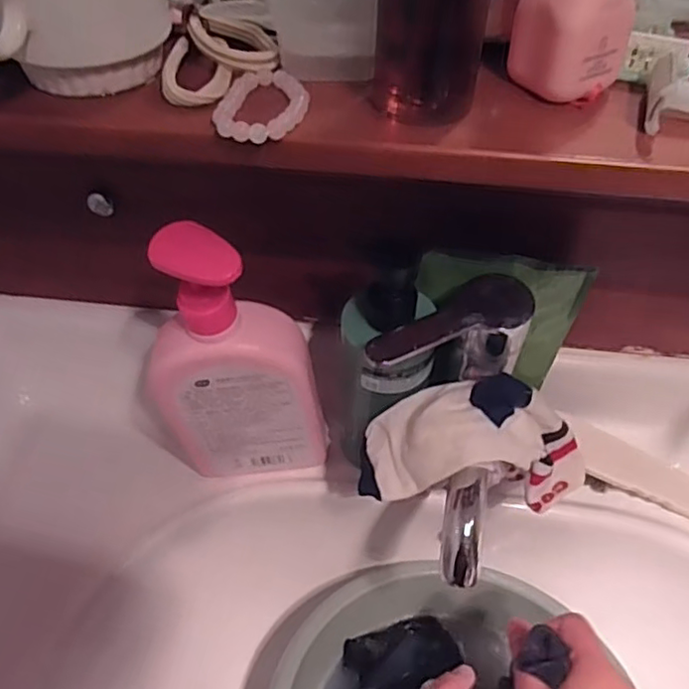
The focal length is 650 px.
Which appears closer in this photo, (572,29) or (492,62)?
(572,29)

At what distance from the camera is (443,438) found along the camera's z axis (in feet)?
1.241

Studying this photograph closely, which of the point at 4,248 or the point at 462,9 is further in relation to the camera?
the point at 4,248

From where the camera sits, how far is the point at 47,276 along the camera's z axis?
0.520 metres

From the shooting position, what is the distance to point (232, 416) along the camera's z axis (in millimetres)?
439

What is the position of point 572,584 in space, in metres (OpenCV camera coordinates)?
(0.186, 0.196, 0.529)

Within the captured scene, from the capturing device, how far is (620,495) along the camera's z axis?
500mm

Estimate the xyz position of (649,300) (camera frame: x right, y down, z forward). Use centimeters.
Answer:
(22.0, -3.2, 46.7)

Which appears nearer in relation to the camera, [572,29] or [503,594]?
[572,29]

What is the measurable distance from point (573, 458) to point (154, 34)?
0.345m

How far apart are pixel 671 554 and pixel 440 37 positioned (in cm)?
42.4

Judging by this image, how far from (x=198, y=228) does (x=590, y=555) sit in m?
0.402

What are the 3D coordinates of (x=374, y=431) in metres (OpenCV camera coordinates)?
(0.020, 0.056, 0.417)

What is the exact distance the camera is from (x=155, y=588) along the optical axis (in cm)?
49.3

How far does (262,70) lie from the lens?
1.022 feet

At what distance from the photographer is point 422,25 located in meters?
0.263

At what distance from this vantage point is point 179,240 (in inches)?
13.22

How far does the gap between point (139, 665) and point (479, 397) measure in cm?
32.4

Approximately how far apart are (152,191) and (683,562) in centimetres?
47.7

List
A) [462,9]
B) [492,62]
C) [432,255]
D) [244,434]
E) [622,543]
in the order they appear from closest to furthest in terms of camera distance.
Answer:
[462,9], [492,62], [432,255], [244,434], [622,543]

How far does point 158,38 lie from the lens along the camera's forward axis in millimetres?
307

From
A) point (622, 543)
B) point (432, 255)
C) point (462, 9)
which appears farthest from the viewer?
point (622, 543)

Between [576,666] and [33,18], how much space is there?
0.415 metres
